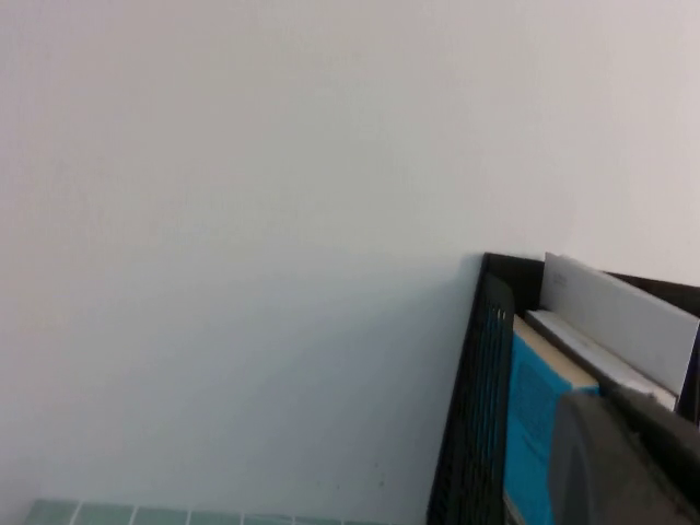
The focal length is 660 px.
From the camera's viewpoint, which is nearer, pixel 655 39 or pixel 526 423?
pixel 526 423

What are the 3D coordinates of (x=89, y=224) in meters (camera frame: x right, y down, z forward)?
(-0.211, -0.036, 0.539)

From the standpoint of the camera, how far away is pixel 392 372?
62.3 cm

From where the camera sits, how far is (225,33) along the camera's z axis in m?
0.51

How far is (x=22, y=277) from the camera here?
54.2 centimetres

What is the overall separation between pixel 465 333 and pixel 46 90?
1.320 feet

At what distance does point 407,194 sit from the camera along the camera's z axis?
57.1cm

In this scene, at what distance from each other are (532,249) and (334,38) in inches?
10.00

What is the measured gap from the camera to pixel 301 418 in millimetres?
622

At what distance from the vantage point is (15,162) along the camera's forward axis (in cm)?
51.8

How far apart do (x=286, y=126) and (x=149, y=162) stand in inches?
4.43

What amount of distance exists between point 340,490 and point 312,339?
161 millimetres

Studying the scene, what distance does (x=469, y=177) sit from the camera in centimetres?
57.5

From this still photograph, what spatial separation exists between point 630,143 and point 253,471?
45.4 cm

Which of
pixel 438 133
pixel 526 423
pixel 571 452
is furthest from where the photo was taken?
pixel 438 133

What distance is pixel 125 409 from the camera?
0.59 metres

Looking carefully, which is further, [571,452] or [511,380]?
[511,380]

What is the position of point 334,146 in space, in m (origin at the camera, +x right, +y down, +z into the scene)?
(-0.015, -0.102, 0.549)

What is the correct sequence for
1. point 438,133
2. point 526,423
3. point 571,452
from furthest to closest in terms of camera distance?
point 438,133 > point 526,423 > point 571,452

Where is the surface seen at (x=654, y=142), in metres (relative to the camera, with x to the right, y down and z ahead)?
(0.268, -0.112, 0.594)

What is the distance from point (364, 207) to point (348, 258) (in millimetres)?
48

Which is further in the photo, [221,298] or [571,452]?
[221,298]

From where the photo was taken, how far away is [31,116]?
0.51m
